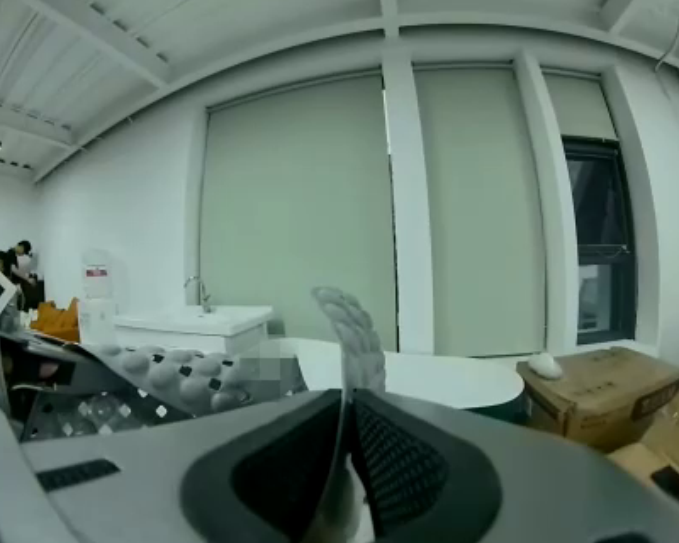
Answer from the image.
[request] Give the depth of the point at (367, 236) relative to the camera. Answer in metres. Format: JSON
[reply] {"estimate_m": 1.66}
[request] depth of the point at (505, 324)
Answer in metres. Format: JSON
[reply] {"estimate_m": 1.45}
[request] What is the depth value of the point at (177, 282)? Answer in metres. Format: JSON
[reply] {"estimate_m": 1.83}
